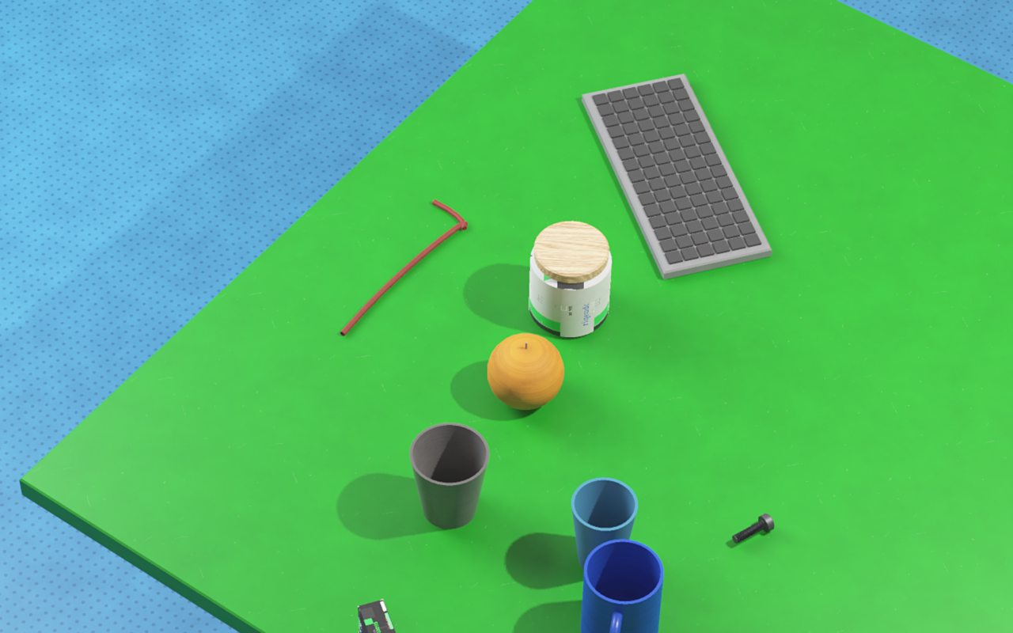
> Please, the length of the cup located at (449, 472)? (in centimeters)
11
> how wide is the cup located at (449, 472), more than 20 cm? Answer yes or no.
No.
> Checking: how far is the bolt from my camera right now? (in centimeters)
297
